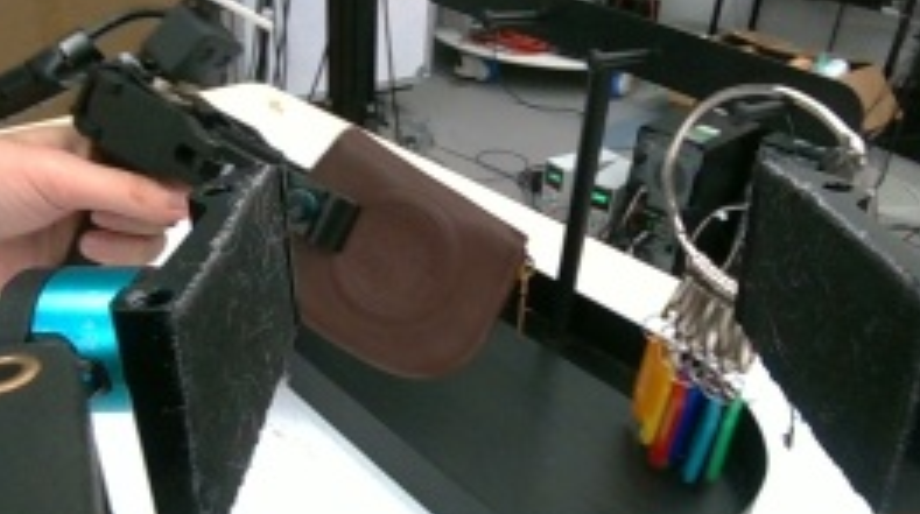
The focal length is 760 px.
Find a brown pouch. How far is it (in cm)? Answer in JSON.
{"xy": [404, 295], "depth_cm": 34.4}
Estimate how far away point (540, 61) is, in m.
2.886
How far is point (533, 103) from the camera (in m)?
2.788
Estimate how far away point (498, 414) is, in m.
0.385
